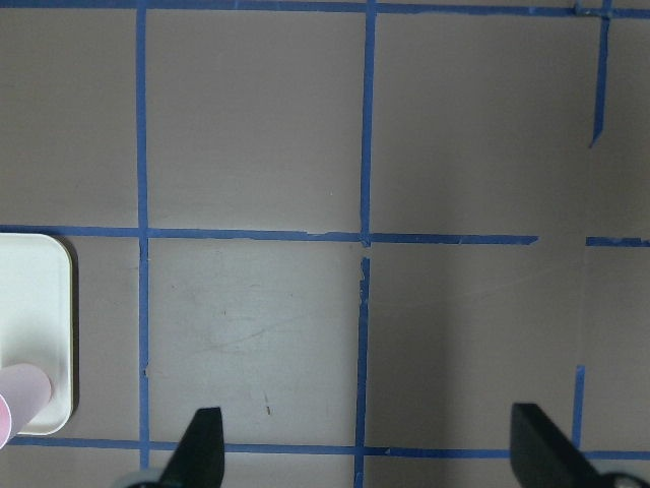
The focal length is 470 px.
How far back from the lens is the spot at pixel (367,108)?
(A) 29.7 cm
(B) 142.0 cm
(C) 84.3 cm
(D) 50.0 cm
D
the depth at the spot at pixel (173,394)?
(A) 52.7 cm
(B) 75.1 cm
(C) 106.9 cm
A
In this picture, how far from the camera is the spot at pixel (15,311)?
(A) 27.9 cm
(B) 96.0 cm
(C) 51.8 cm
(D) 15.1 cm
C
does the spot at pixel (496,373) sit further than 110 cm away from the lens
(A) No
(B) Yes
A
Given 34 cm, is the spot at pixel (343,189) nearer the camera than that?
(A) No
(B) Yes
A
